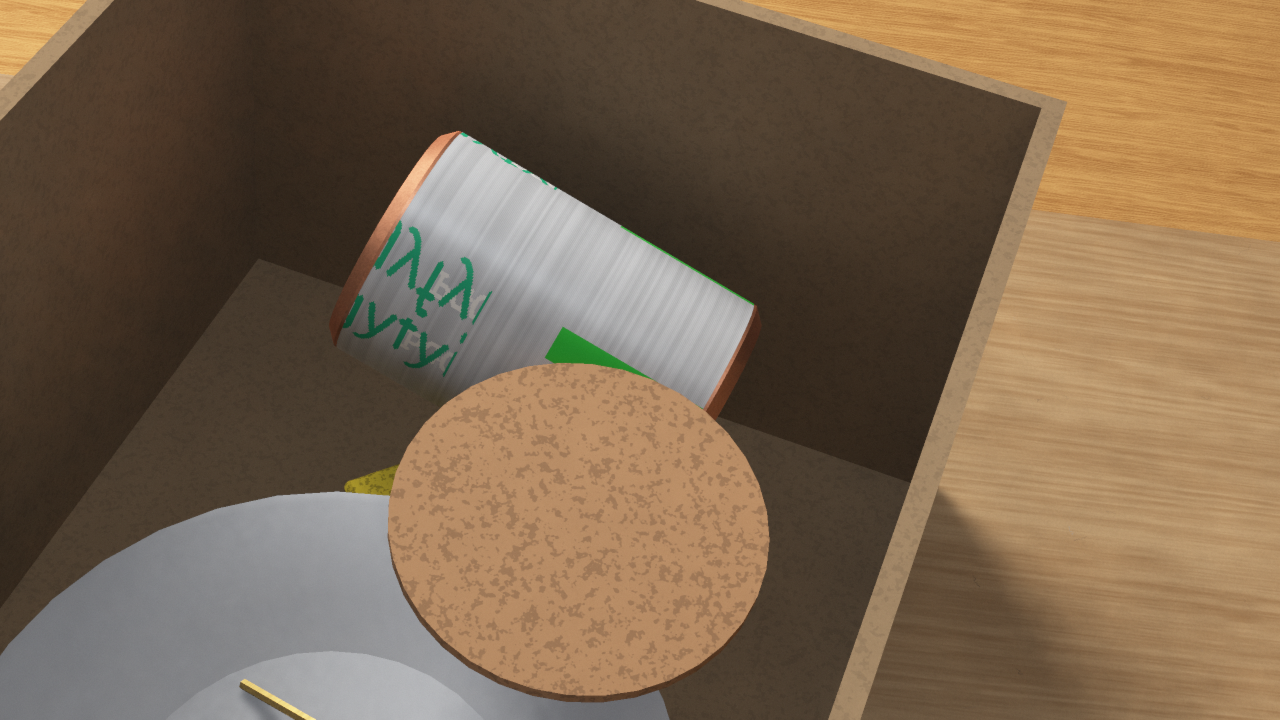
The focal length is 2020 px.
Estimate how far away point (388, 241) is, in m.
0.563
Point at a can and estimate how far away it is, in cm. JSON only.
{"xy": [528, 288], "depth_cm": 56.6}
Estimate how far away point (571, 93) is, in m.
0.624
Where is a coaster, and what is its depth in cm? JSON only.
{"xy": [577, 532], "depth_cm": 53.2}
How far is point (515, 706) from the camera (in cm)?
54.9
